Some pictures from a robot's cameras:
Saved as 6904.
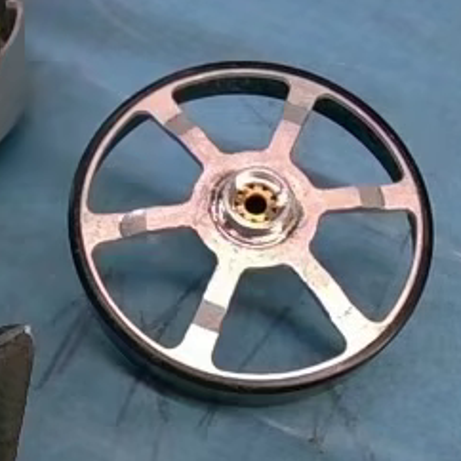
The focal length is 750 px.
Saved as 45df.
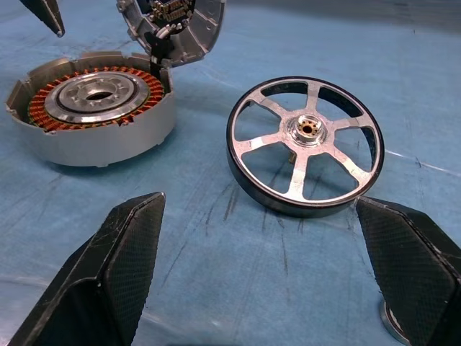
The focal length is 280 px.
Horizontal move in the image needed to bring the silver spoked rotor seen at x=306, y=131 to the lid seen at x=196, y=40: left.
